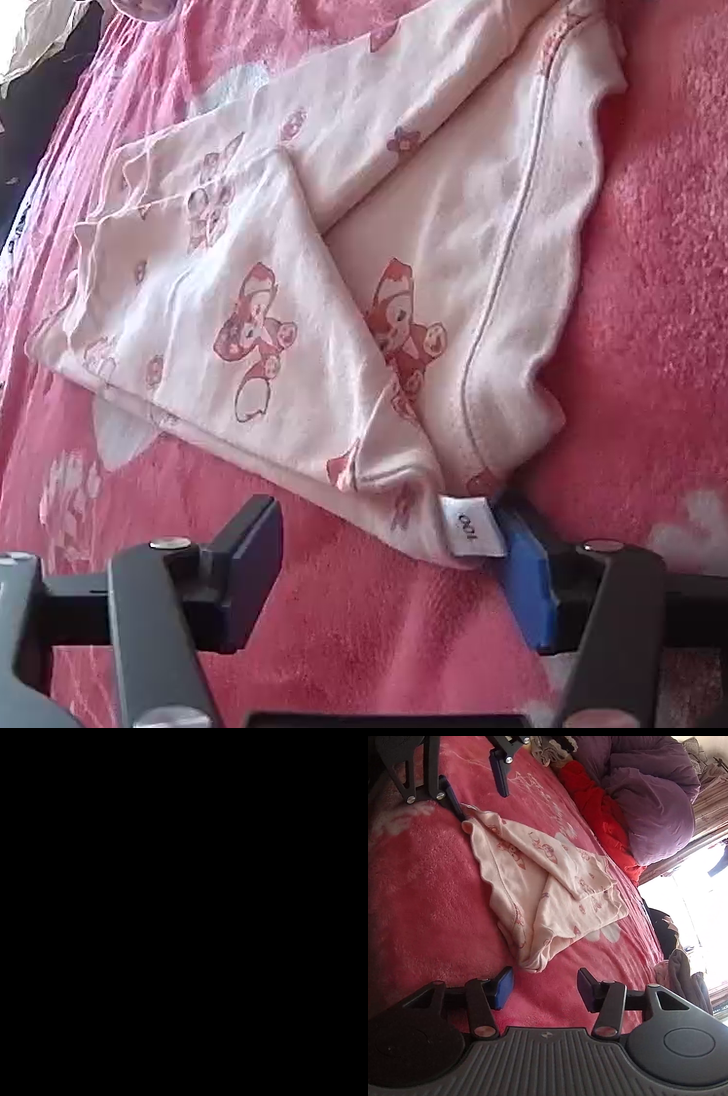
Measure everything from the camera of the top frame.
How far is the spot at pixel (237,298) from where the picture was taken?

24.9 centimeters

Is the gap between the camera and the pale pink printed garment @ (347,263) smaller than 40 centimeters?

Yes

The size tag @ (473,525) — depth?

13.5 centimeters

